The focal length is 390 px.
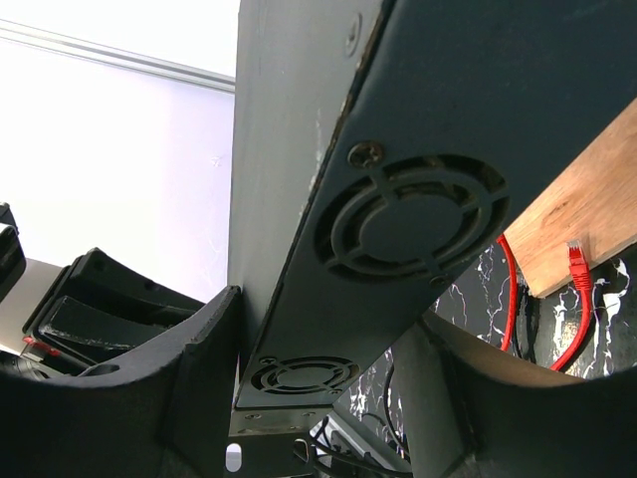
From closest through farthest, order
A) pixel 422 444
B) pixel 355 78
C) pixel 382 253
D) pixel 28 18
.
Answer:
pixel 355 78 → pixel 382 253 → pixel 422 444 → pixel 28 18

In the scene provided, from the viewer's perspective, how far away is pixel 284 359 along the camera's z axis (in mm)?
117

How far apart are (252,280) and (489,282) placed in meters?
0.391

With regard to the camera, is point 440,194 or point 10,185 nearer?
point 440,194

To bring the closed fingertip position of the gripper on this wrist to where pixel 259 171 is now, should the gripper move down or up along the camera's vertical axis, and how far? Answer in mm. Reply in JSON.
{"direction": "up", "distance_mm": 41}

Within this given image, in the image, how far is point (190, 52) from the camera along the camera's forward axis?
2.867 ft

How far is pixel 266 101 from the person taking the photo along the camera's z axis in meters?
0.114

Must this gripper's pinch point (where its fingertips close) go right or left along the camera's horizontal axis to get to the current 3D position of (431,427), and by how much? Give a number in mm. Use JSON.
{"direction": "right", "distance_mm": 27}

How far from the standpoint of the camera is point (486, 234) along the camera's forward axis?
0.248ft

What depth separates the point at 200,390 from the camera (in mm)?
88

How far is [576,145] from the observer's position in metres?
0.059

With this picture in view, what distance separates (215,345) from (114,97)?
0.934m

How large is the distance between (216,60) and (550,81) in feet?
3.193

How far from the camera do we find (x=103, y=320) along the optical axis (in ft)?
0.741

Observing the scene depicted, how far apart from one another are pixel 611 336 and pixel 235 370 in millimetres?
326

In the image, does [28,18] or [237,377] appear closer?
[237,377]

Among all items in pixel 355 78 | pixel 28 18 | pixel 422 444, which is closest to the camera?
pixel 355 78

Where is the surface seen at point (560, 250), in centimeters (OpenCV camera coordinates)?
(21.7, 0.7, 35.2)

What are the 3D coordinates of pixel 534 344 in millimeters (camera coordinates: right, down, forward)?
(209, 99, 380)

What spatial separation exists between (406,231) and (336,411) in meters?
0.801

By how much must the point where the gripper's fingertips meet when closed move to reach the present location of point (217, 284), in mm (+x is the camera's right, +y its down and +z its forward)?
(-245, 77, 769)

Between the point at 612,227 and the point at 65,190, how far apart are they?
932 millimetres

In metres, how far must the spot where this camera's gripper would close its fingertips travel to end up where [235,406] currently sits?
0.054

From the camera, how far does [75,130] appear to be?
824 mm

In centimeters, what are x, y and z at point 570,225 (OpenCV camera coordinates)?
(22.3, -1.6, 34.6)

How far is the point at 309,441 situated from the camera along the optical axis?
0.622 feet

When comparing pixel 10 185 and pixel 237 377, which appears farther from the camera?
pixel 10 185
